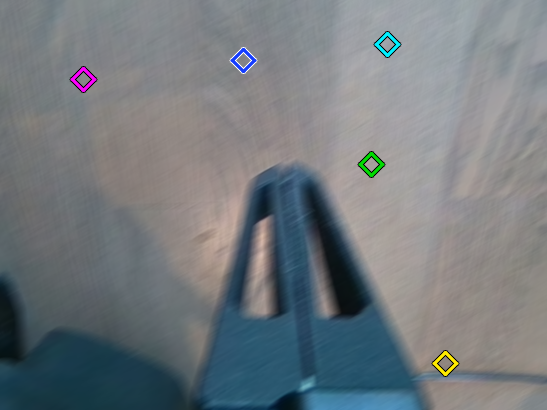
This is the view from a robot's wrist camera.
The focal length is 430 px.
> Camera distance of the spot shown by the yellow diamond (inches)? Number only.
22.9
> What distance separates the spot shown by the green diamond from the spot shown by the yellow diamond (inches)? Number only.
11.9
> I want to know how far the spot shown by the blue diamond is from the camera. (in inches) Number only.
16.2
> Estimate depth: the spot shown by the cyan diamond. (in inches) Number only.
16.2
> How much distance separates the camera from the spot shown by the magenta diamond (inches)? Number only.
16.3
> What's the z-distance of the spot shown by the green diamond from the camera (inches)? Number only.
18.1
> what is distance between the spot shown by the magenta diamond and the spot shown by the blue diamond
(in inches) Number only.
6.3
